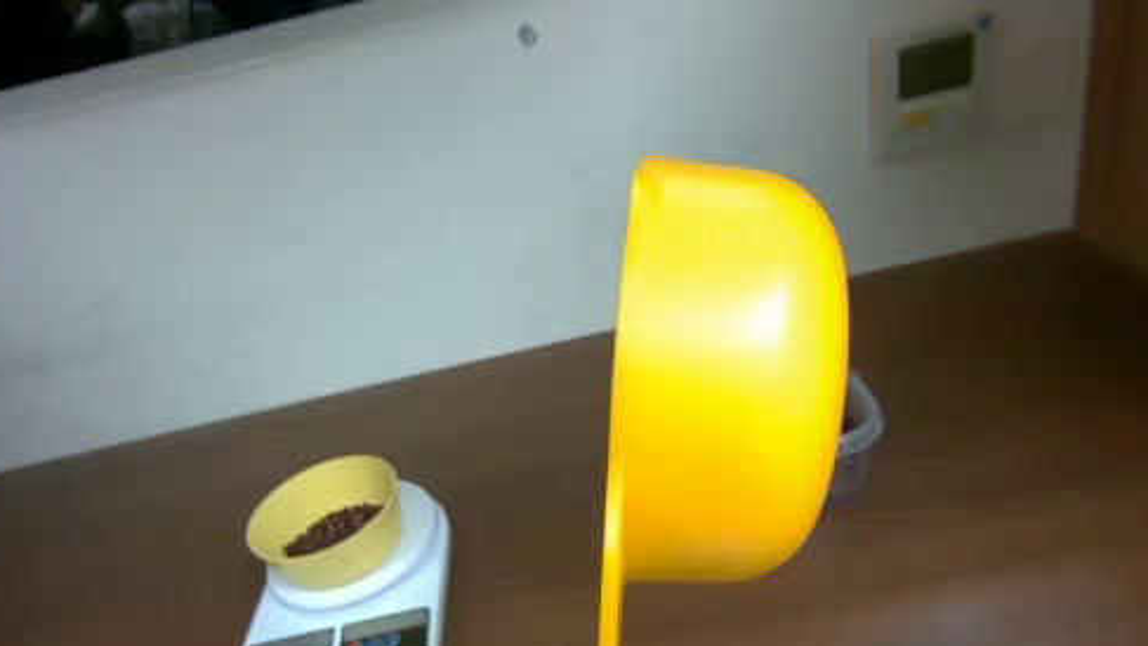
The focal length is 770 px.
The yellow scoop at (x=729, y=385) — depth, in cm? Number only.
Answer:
9.5
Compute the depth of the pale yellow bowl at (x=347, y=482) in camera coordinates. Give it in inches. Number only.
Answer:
25.4
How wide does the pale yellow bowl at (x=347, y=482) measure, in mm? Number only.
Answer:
113
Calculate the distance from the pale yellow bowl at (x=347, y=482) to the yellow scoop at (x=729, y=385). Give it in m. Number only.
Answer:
0.605
